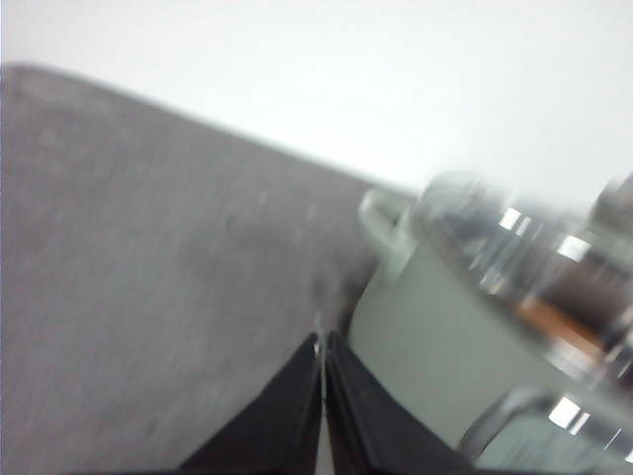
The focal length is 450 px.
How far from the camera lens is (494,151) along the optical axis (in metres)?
0.77

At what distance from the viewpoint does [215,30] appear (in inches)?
25.50

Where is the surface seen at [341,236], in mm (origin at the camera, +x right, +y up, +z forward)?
(15, 1, 547)

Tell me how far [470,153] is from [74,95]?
61.4cm

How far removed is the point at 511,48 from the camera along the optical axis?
689 mm

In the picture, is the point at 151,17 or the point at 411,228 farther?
the point at 151,17

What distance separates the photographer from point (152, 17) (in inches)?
24.91

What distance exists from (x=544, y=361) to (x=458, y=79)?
0.59m

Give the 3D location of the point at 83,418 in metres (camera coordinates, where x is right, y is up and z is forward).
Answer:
(-0.133, -0.098, 0.244)

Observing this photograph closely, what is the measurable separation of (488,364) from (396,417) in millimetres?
163

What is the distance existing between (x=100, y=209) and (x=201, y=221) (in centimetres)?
9.2

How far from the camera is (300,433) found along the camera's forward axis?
0.266 ft

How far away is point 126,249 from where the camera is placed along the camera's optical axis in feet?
1.24

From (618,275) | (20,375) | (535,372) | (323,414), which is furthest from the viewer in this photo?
(618,275)

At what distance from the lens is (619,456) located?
0.668 feet

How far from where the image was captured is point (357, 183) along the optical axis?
0.73m

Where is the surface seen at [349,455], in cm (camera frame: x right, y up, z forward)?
(0.3, -3.7, 7.7)

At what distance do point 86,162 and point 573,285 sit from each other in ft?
1.53

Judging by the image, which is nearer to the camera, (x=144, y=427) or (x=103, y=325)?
(x=144, y=427)

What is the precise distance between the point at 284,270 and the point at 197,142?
0.963 feet

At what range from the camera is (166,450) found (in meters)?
0.25

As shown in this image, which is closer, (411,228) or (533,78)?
(411,228)

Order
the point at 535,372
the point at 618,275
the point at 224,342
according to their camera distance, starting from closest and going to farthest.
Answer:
the point at 535,372, the point at 618,275, the point at 224,342
